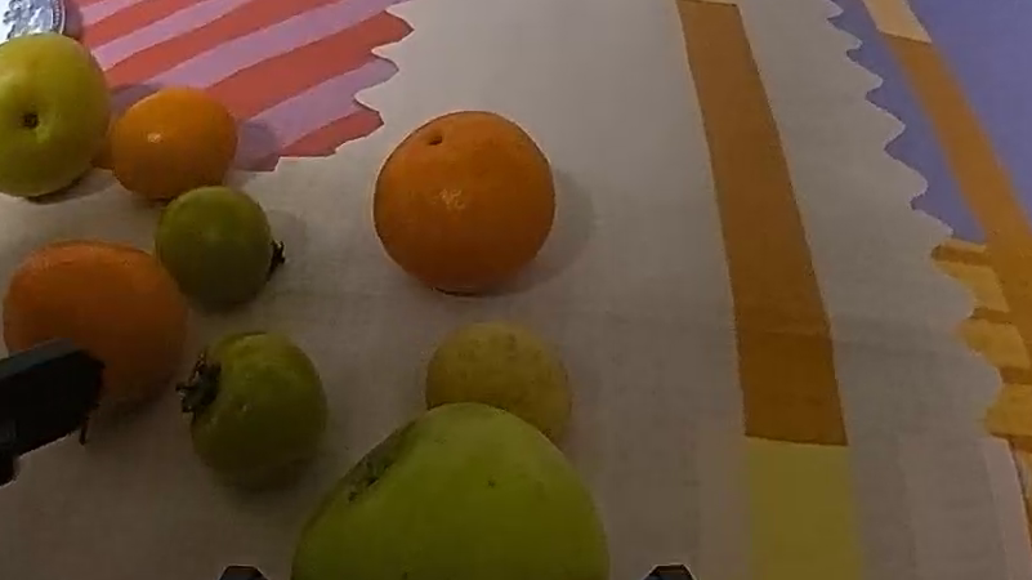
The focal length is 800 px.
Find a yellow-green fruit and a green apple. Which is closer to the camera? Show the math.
Yellow-green fruit: at (496, 362), depth: about 14.8 cm
Green apple: at (454, 561), depth: about 10.4 cm
Comparison: 10.4 < 14.8
Answer: green apple
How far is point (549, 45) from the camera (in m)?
0.249
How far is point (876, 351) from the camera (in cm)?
17.5
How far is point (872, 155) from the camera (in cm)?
21.8
